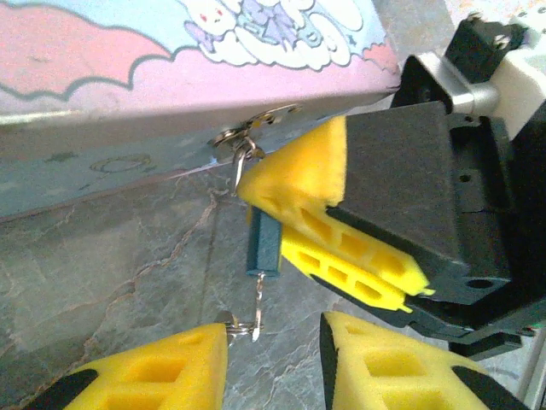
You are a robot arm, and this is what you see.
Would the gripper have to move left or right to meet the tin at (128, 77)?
Left

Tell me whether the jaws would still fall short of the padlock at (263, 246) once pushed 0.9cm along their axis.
Yes

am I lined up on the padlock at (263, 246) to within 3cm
Yes

